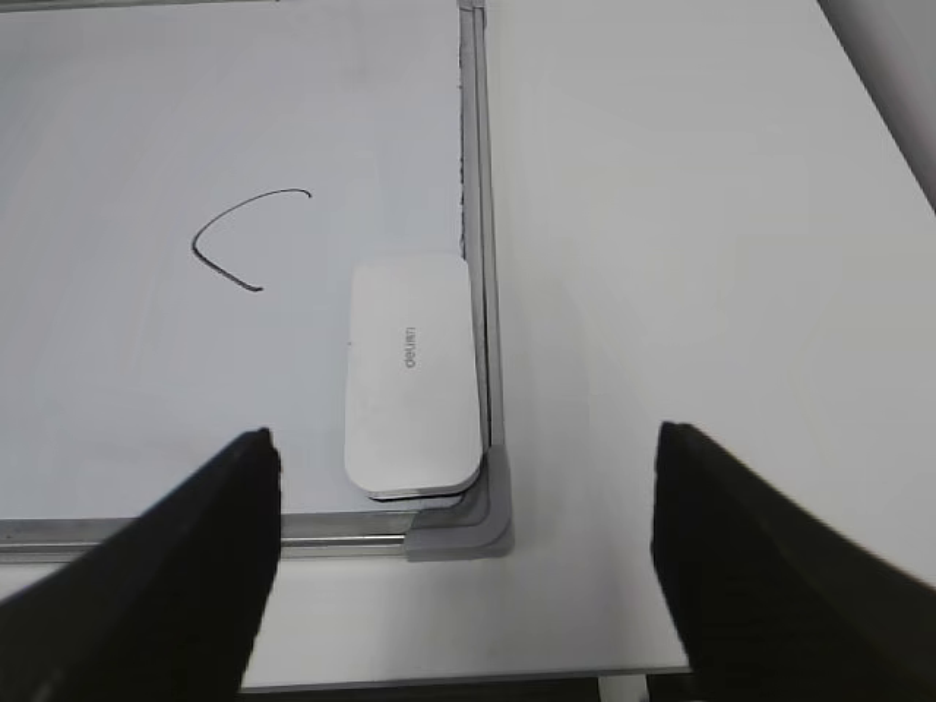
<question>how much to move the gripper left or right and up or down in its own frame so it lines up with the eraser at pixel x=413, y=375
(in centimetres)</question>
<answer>left 2.1 and down 9.0</answer>
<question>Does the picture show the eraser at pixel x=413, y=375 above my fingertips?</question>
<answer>yes</answer>
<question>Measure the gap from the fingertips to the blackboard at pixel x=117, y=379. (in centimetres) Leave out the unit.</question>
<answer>31.0</answer>
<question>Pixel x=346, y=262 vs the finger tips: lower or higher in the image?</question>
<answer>higher</answer>
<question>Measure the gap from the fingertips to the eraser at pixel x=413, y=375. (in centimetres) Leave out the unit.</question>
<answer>22.1</answer>
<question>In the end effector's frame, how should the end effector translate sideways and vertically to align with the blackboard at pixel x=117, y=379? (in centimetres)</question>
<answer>left 17.5 and down 10.7</answer>
